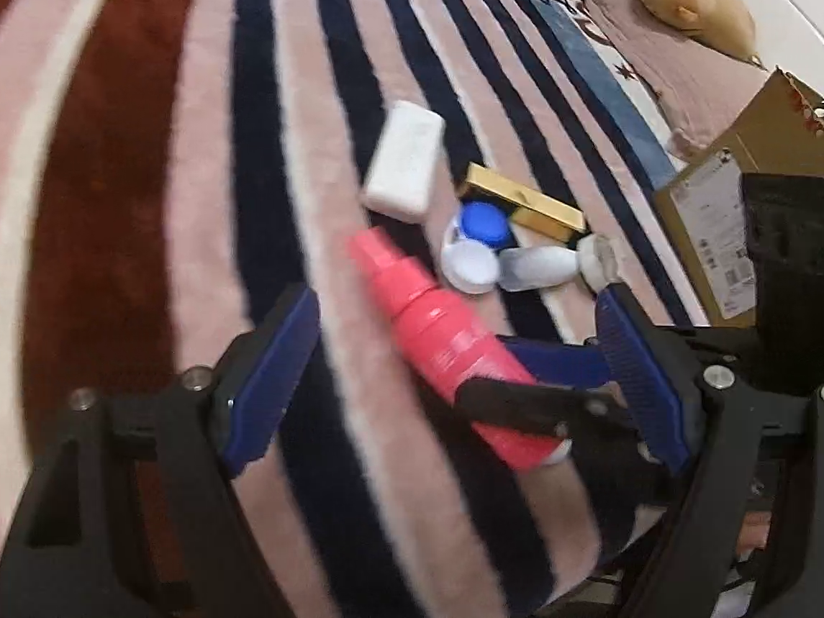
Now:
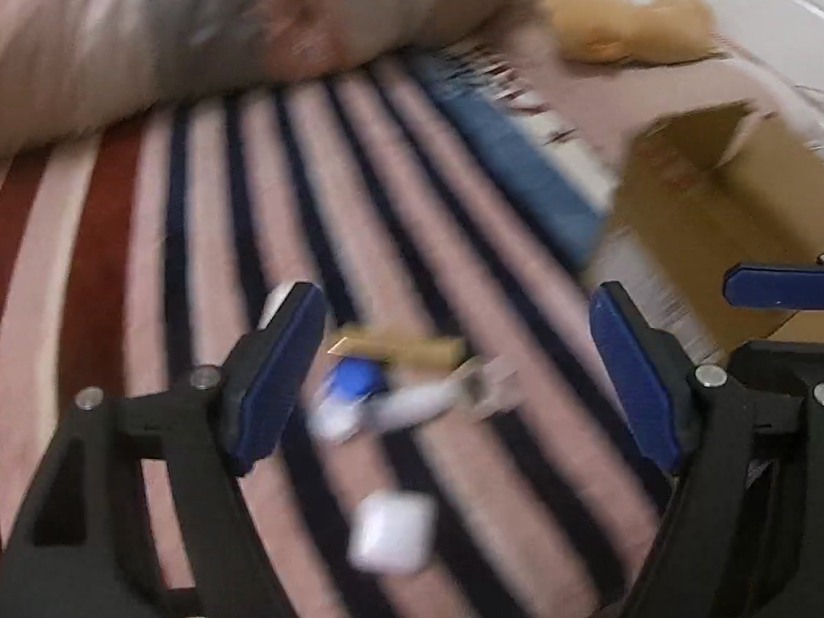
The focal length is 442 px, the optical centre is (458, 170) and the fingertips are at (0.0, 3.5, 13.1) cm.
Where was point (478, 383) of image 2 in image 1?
[605, 258]
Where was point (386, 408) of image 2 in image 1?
[520, 262]
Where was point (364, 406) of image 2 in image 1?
[506, 254]
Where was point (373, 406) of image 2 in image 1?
[508, 255]
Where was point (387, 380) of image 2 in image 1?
[512, 233]
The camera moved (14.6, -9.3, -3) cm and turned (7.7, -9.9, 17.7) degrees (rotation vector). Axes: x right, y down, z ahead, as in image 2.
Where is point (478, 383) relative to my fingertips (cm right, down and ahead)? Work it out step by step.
In image 1: (605, 258)
Lens distortion: noticeable, but triangulation still works here
With the camera's turn undone = (605, 258) rotated by (-7.7, 9.9, -17.7) degrees = (734, 263)
Disparity in x = 734 - 478 = 256 px
Pixels from centre = 734 - 458 = 276 px
Depth = (focal length · move right - pixels from centre · move ahead) / disparity = (442 · 14.6 - 276 · (-3)) / 256 = (6453.2 - (-828)) / 256 = 7281.2 / 256 = 28.4 cm
Right of the camera ≈ 1.5 cm
Down from the camera ≈ 14.9 cm
From the fingertips = (right, down, depth) - fingertips = (1.5, 14.9, 28.4) - (0.0, 3.5, 13.1) = (1.5, 11.4, 15.3) cm
Would closing now pinch that exact spot? no
